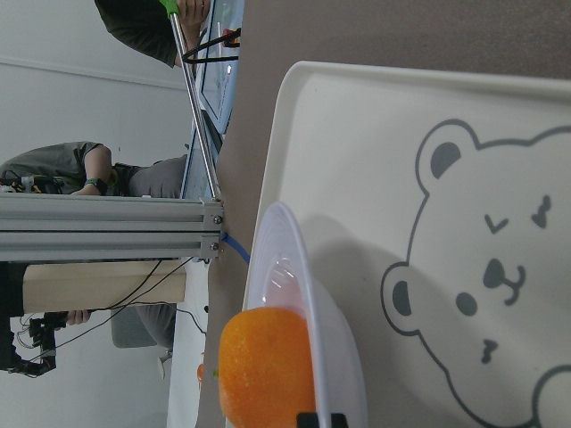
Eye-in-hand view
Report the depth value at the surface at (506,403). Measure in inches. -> Somewhere near 6 in.
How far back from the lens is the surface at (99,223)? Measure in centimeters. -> 42 cm from the camera.
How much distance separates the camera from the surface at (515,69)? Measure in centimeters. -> Around 16 cm.
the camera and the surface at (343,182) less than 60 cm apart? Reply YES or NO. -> YES
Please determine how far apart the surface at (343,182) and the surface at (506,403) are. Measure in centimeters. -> My estimate is 14 cm.
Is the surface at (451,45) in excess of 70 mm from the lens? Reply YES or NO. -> YES
